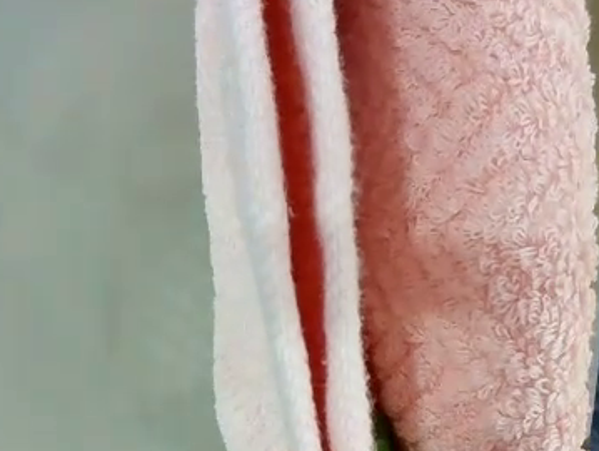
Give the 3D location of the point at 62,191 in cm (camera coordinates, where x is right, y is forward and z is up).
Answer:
(-19.4, 47.2, 3.1)

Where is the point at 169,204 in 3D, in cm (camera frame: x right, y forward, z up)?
(-10.5, 48.2, 1.8)

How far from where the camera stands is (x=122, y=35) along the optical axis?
0.466 metres

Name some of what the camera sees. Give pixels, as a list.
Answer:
- towel [332, 299]

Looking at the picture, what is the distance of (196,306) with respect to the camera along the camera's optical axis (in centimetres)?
49.2

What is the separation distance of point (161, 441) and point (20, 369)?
0.460 ft

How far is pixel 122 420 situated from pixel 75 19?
343 millimetres

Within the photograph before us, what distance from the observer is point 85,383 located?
489mm

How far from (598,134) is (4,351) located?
0.570 metres

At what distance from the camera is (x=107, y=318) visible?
1.593 ft

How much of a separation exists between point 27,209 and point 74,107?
3.62 inches

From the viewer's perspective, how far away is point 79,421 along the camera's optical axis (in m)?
0.491

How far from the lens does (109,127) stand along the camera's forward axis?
18.57 inches

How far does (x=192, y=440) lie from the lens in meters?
0.503

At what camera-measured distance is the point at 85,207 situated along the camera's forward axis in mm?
476
